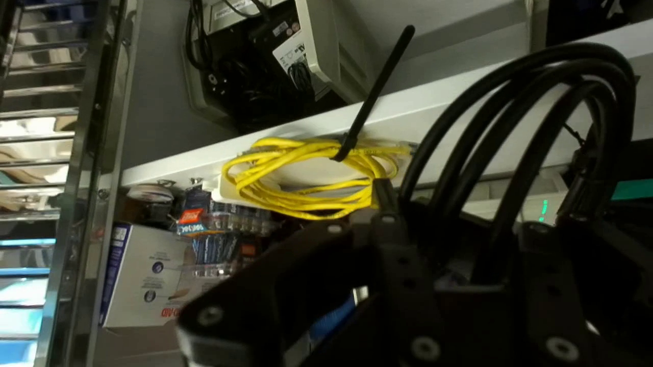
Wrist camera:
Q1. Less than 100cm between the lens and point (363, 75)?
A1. Yes.

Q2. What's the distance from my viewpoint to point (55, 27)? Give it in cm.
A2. Looks like 43.6cm.

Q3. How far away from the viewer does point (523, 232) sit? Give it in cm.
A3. The depth is 11.7cm.

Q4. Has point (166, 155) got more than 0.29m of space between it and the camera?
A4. Yes.

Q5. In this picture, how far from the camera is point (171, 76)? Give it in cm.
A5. Around 51.7cm.

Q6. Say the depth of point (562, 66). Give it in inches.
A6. Its depth is about 5.0in.

